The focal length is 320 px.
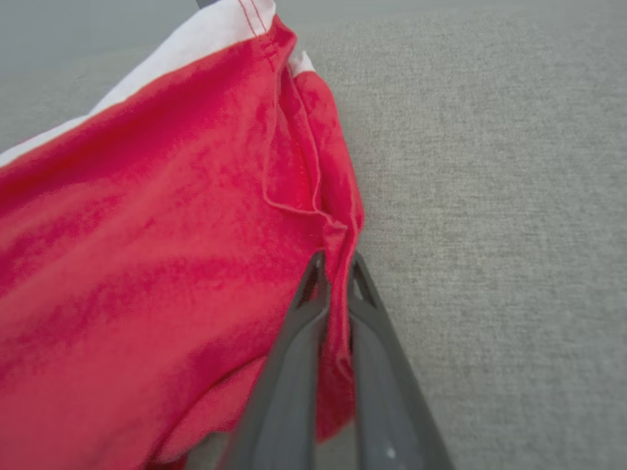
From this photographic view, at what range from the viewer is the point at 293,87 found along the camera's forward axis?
0.139 meters

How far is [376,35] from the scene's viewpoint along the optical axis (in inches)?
6.94

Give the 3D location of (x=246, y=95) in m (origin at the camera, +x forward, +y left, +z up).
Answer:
(0.144, 0.030, 0.063)

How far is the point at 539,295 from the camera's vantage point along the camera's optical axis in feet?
0.308

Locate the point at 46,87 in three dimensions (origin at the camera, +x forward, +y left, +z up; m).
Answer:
(0.209, 0.176, 0.097)

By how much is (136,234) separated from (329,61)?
127 millimetres

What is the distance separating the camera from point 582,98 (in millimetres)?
128

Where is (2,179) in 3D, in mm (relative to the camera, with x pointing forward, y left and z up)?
(136, 133, 24)

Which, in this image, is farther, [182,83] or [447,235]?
[182,83]

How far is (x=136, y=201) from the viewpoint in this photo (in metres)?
0.133

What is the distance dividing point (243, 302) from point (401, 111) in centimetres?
10.3

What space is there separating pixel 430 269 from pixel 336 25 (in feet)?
0.538

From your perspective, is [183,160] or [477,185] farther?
[183,160]

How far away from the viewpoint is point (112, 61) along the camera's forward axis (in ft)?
0.708

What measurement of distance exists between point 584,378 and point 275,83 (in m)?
0.151

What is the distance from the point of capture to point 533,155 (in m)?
0.118

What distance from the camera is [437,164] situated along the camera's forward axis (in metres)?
0.122

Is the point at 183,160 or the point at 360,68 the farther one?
the point at 360,68

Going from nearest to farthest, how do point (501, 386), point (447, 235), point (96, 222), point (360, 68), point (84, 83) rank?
point (501, 386)
point (447, 235)
point (96, 222)
point (360, 68)
point (84, 83)

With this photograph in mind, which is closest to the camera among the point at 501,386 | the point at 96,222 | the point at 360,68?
the point at 501,386

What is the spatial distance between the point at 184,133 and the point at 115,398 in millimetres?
105

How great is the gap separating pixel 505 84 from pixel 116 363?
0.187m

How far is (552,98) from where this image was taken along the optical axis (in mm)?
130
